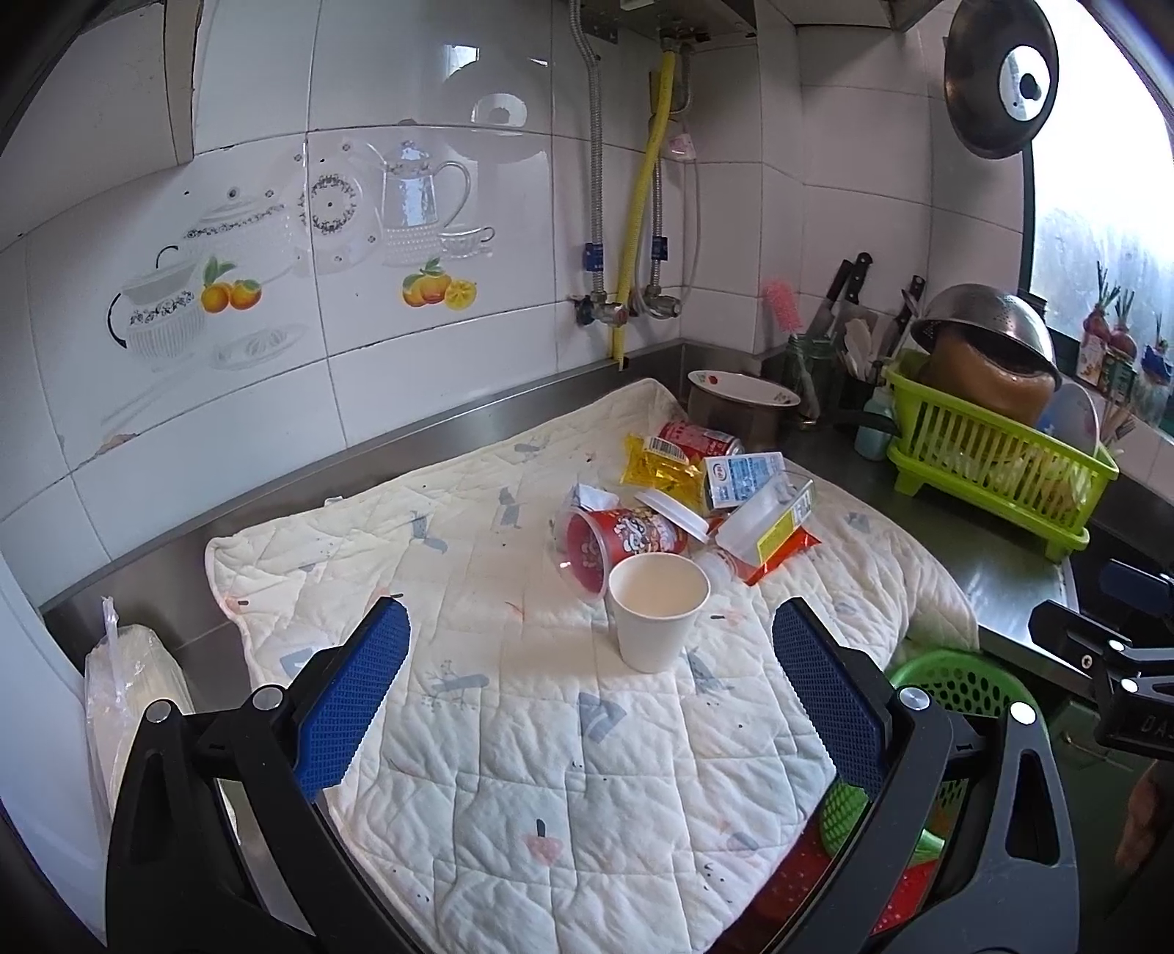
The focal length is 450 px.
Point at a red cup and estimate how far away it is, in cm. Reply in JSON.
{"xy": [601, 538], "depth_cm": 38.3}
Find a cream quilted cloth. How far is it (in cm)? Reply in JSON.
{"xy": [536, 796], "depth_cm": 24.9}
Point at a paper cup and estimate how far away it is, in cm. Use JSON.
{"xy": [658, 594], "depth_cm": 34.7}
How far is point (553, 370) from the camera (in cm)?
65.4
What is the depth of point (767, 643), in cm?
36.4
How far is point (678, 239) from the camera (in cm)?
73.3
